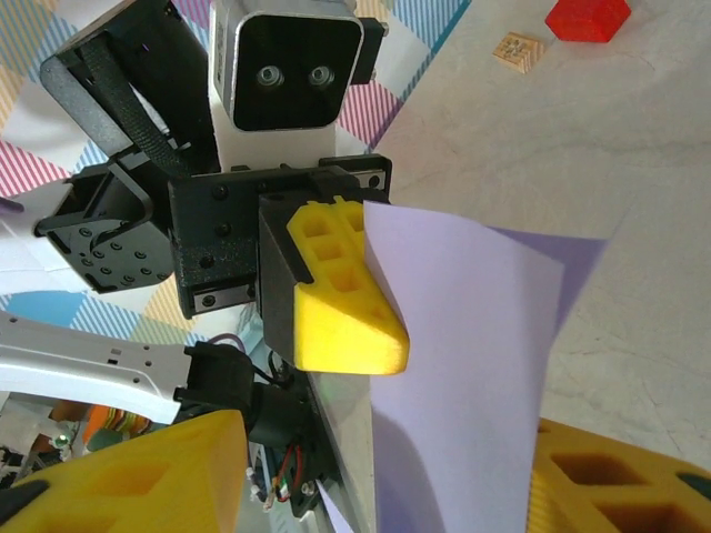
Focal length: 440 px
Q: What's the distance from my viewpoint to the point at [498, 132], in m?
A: About 0.438 m.
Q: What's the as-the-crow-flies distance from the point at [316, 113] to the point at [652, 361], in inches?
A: About 9.0 in.
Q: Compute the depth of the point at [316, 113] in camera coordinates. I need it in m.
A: About 0.161 m.
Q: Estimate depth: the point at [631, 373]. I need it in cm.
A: About 25.0 cm.
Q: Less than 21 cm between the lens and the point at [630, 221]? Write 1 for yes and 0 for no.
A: 0
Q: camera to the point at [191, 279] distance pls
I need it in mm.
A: About 171 mm.
